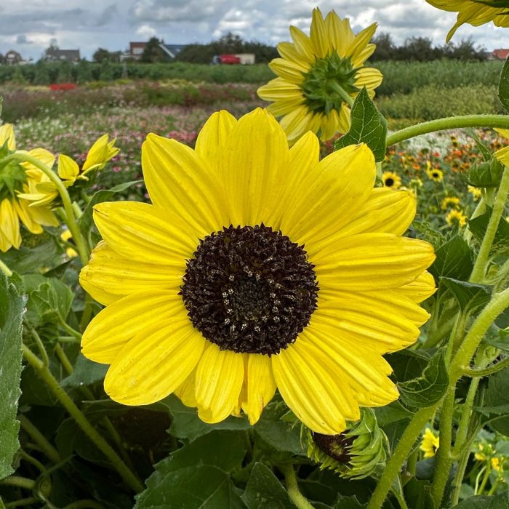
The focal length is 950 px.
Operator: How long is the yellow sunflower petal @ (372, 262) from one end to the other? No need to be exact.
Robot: approx. 5 cm
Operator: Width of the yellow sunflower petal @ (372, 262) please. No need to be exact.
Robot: approx. 2 cm
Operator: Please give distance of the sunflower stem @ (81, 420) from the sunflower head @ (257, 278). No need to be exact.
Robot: approx. 14 cm
